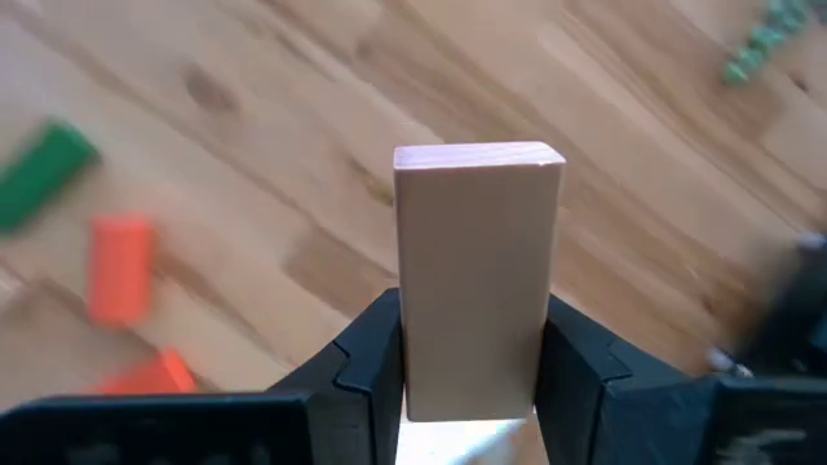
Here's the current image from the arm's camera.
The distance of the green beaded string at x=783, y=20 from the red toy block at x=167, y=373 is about 18.2 in.
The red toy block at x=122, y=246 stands 1.1 in high.
